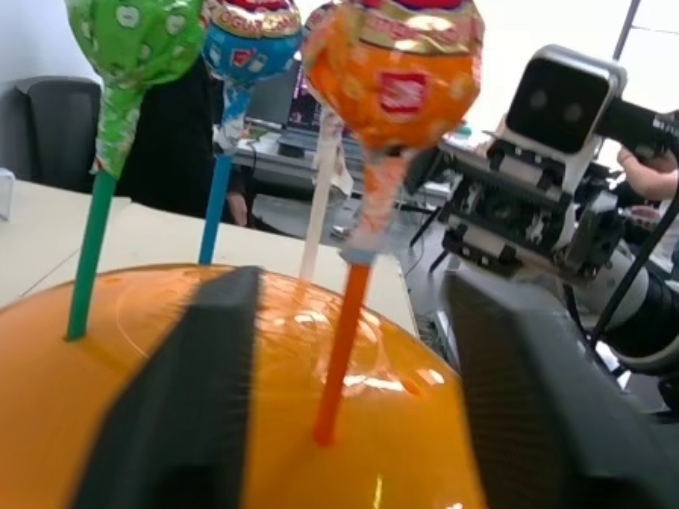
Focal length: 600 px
| viewer distance to the spot at <394, 82> | 9.3 centimetres |
| range to the spot at <520, 150> | 29.4 centimetres |
| measured depth of the spot at <140, 43> | 10.5 centimetres |
| d(the spot at <379, 76>, the spot at <397, 118>) | 0.7 centimetres |
| Euclidean distance the spot at <520, 150> to the spot at <402, 124> | 21.6 centimetres |
